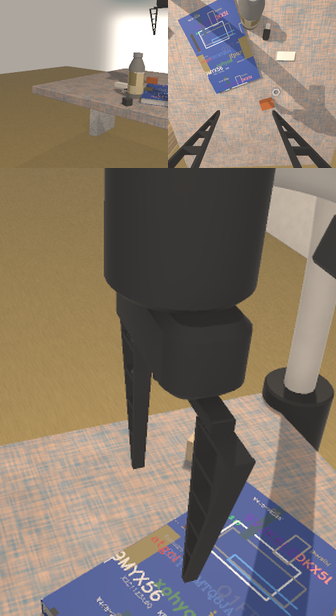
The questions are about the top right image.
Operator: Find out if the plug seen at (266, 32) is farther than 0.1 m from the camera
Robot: Yes.
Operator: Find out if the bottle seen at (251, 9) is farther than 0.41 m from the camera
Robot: No.
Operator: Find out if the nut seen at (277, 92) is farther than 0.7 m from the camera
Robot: No.
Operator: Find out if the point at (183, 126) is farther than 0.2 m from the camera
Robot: Yes.
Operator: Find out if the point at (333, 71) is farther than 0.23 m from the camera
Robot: Yes.
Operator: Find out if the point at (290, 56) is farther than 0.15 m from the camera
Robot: Yes.
